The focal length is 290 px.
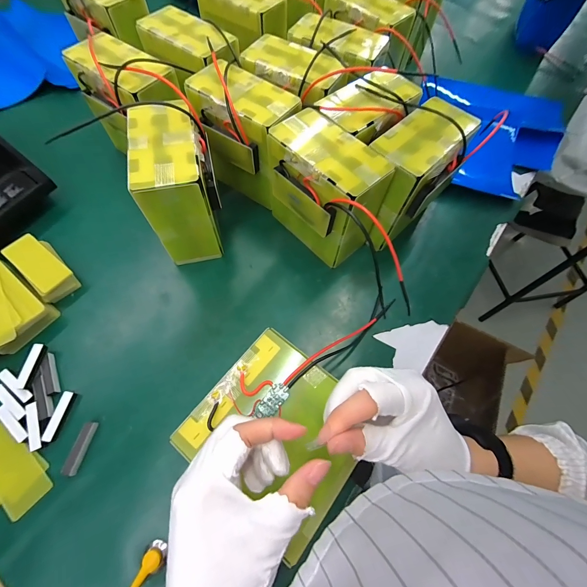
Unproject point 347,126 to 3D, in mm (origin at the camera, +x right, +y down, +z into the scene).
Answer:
(65, -199, 344)

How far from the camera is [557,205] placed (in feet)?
3.395

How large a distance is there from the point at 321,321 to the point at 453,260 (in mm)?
227

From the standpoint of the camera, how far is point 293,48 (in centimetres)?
41.0

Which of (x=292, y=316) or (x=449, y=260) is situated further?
(x=449, y=260)

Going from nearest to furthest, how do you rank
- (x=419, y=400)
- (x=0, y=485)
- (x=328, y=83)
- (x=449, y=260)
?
1. (x=419, y=400)
2. (x=0, y=485)
3. (x=328, y=83)
4. (x=449, y=260)

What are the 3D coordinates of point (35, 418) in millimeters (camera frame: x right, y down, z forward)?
(-286, 139, 316)

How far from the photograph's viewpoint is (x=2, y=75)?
0.523 m

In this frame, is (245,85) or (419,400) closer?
(419,400)

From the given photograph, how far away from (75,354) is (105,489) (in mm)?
159

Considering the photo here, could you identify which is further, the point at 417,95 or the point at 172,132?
the point at 417,95

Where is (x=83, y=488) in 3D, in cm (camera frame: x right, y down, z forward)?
(-22.4, 20.8, 30.3)

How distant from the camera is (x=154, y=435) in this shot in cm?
33.2

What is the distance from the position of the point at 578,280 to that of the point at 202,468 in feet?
5.430

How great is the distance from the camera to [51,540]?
0.930 feet

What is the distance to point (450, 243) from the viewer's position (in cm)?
45.8

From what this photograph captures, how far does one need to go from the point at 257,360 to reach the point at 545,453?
30.1 centimetres

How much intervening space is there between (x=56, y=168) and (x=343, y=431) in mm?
545

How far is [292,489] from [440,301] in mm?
329

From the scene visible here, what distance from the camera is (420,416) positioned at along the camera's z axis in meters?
0.199

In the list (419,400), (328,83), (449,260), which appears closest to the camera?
(419,400)

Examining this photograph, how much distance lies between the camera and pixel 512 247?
136.2 cm

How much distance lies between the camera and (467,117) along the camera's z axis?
35.7cm
